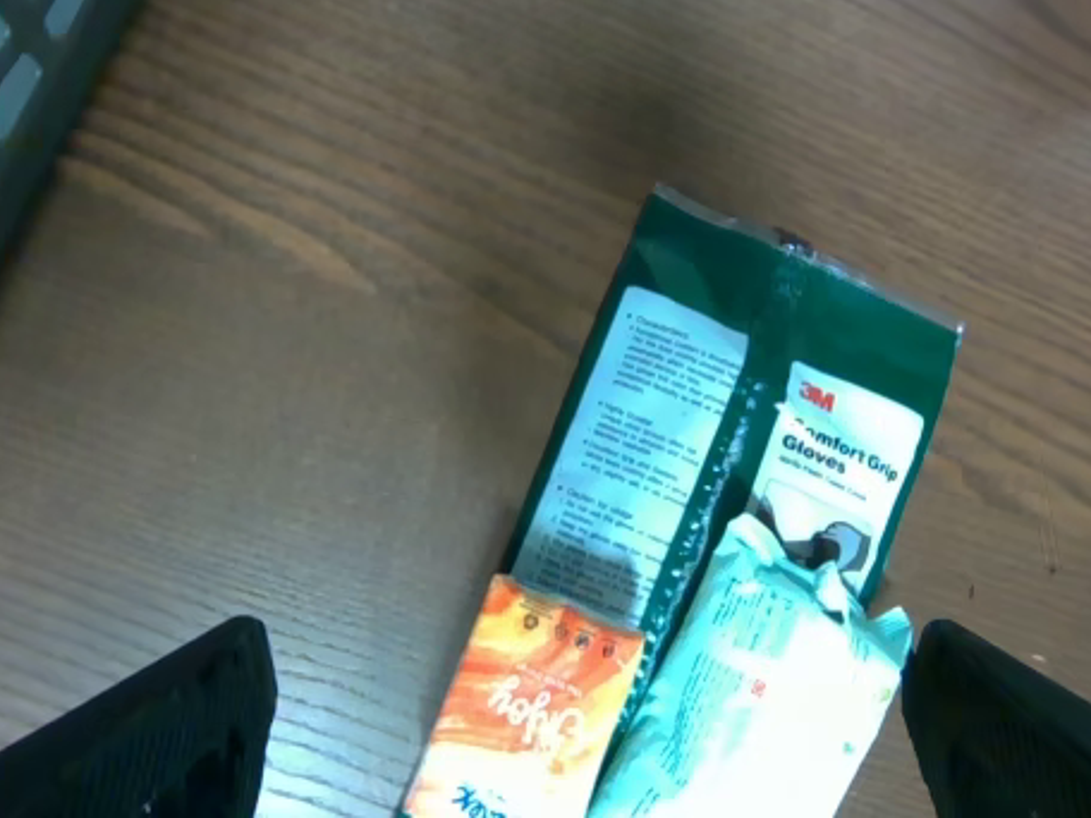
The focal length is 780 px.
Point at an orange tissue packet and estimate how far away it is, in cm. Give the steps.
Position in the image: (527, 718)
Endpoints: (449, 693), (603, 752)
Size in the image = √((603 - 449)² + (752 - 693)²) = 165 px
Actual size ≈ 4.9 cm
Depth = focal length · actual size / size in the image = 780 · 4.9 / 165 = 23.2 cm
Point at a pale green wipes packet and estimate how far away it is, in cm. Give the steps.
Position in the image: (773, 690)
Endpoints: (664, 663), (862, 759)
Size in the image = √((862 - 664)² + (759 - 663)²) = 220 px
Actual size ≈ 7.2 cm
Depth = focal length · actual size / size in the image = 780 · 7.2 / 220 = 25.5 cm
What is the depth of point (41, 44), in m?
0.218
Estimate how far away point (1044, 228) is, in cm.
33.5
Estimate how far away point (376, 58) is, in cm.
29.3
